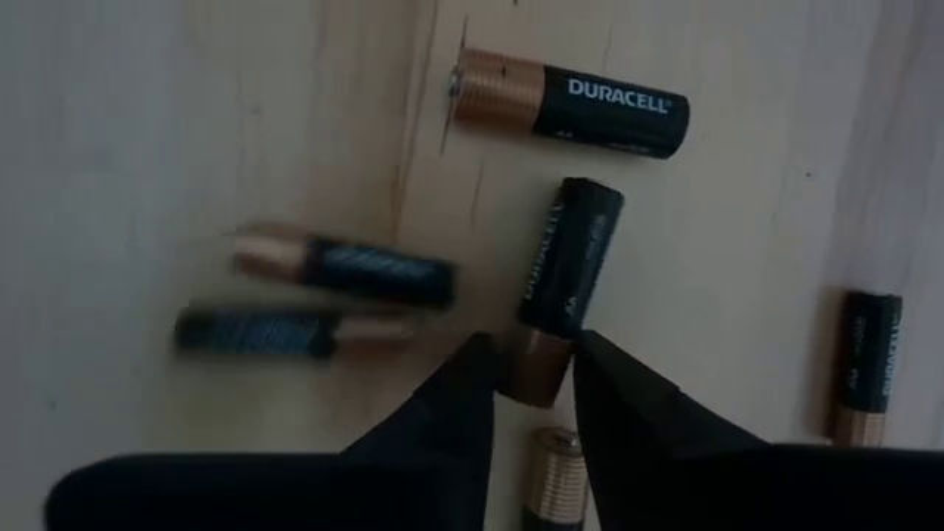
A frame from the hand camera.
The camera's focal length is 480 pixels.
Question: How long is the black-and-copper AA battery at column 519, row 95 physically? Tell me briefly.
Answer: Around 4.7 centimetres, longest side.

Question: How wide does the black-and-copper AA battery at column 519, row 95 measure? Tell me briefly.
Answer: 1.2 centimetres, roughly.

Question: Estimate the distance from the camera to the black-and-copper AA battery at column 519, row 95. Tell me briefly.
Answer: Approximately 8.9 centimetres.

